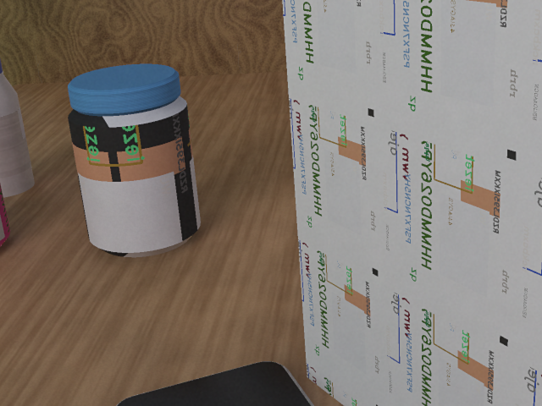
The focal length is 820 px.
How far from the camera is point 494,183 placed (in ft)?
0.766

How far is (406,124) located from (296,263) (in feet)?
0.708

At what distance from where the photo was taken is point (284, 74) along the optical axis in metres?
0.883

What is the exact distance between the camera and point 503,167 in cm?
22.9

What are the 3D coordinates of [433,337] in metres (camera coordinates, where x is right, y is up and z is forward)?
(0.055, -0.045, 0.276)

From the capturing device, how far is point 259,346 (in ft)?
1.270

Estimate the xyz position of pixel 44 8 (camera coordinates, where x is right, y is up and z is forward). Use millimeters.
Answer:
(-248, 214, 894)

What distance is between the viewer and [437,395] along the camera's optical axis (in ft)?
0.929

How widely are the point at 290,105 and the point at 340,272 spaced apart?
67 mm

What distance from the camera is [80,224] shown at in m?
0.539

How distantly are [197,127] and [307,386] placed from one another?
405 mm

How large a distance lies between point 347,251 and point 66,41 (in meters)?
0.682

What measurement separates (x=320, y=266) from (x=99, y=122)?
0.185 m

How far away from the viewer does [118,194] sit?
46.5cm

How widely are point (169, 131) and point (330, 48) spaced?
199mm

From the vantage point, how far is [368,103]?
27.2cm

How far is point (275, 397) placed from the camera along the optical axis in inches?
13.21

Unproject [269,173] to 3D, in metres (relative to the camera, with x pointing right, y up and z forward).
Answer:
(-0.001, 0.021, 0.602)
